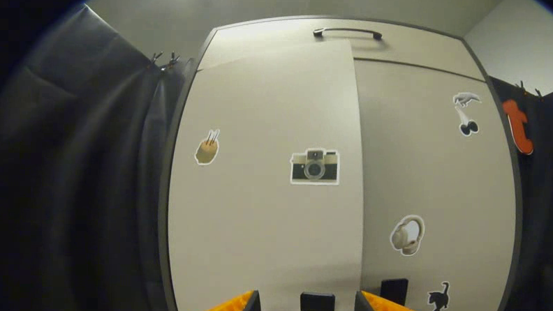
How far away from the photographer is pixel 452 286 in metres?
0.162

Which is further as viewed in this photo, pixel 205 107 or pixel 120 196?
pixel 120 196

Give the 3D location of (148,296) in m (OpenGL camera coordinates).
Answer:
(-0.447, -0.475, -0.500)

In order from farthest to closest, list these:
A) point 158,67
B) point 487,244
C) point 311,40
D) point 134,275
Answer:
point 158,67, point 134,275, point 311,40, point 487,244

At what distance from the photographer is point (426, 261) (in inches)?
7.21

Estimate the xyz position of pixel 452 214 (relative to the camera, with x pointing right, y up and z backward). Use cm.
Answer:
(20.6, -7.0, -19.4)

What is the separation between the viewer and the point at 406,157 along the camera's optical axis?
0.229 m

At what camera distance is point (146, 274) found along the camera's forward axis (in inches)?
21.03

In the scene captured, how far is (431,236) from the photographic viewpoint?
192mm

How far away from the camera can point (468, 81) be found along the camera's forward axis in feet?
0.811

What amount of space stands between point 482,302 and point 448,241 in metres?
0.140

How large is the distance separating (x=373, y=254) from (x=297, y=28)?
1.390 ft

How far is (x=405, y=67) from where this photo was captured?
0.897 ft

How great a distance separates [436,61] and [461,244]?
33.1cm

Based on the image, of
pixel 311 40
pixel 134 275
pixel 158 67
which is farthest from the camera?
pixel 158 67

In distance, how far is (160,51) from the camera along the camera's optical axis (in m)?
0.792

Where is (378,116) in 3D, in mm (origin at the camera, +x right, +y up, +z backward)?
(123, 60, -254)

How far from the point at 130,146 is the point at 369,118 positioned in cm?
71.1

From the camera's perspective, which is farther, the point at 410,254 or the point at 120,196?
the point at 120,196

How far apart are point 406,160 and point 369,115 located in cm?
7.7

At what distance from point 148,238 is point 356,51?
2.522 ft

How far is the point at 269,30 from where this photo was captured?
1.192 feet

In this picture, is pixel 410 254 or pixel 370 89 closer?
pixel 410 254
